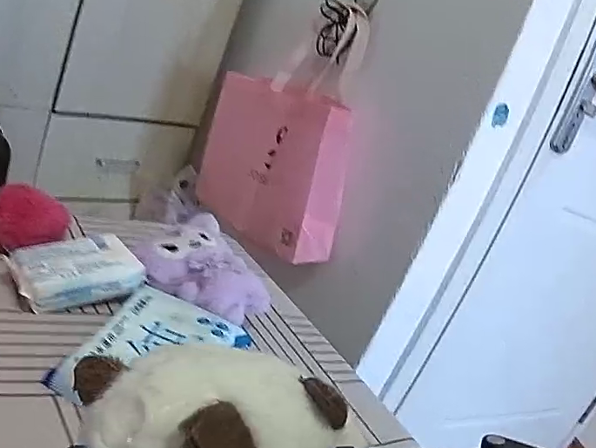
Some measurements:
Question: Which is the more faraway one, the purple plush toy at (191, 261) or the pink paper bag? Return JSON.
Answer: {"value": "pink paper bag"}

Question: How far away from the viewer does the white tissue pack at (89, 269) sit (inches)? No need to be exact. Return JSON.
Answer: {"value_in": 16}

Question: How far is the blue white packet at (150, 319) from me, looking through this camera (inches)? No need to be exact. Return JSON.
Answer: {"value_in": 16}

